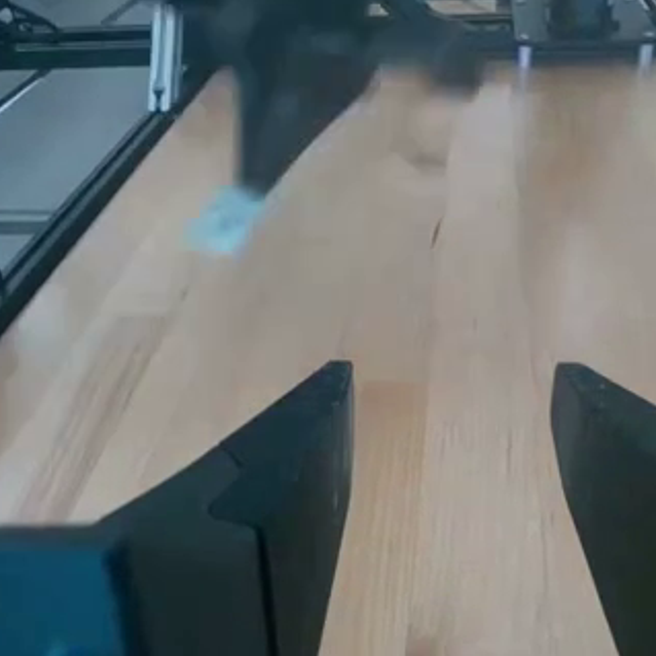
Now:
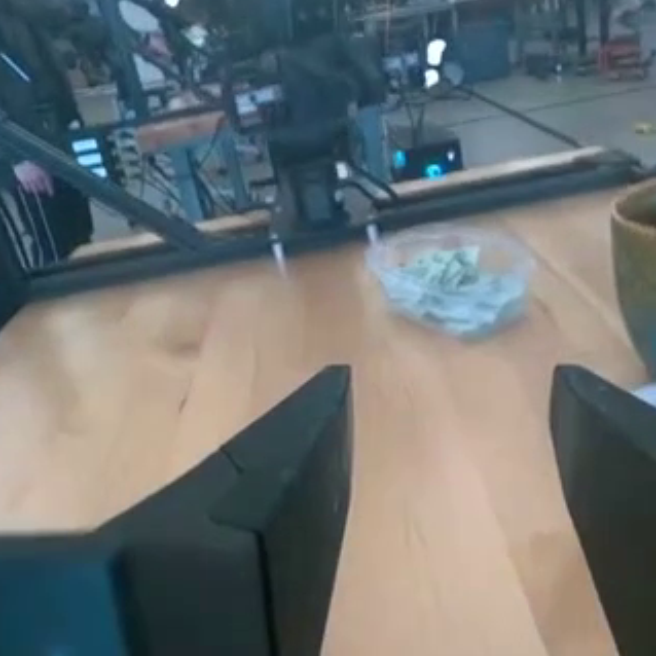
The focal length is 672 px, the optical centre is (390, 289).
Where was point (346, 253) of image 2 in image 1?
[609, 75]
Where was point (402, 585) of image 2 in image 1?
out of view
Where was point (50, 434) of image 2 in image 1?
[280, 237]
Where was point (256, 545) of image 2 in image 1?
on the gripper
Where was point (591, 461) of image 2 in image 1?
on the gripper
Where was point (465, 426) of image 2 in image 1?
out of view
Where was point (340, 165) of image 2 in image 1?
out of view
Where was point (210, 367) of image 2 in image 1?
[462, 192]
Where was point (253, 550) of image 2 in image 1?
on the gripper
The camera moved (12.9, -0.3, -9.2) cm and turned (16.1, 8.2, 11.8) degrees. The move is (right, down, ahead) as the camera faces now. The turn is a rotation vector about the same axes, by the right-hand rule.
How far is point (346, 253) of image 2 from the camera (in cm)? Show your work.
In image 1: (609, 75)
Lens distortion: small
With the camera's turn undone = (609, 75) rotated by (-16.1, -8.2, -11.8) degrees = (473, 246)
Parallax in x = 473 - 346 = 127 px
Pixels from centre = 473 - 390 = 83 px
Depth = (focal length * move right - pixels from centre * move ahead) / parallax = (672 * 12.9 - 83 * (-9.2)) / 127 = (8668.8 - (-763.6)) / 127 = 9432.4 / 127 = 74.3 cm
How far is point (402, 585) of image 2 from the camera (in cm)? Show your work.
In image 1: out of view, so can't triangulate
Depth by eye ~ 31.3 cm
